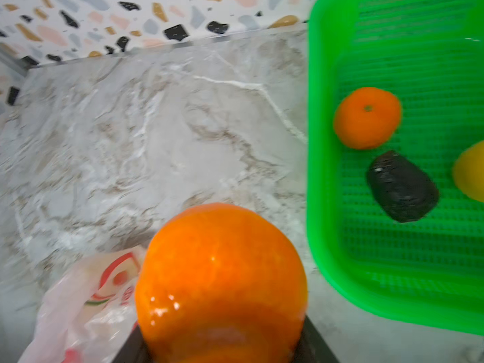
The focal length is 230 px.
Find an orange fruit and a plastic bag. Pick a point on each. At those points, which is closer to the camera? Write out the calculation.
Orange fruit: pixel (221, 291), depth ≈ 6.1 cm
Plastic bag: pixel (86, 318), depth ≈ 23.5 cm
Comparison: 6.1 < 23.5
Answer: orange fruit
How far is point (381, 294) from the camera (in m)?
0.188
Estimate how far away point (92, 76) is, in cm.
55.6
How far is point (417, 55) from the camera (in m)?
0.331
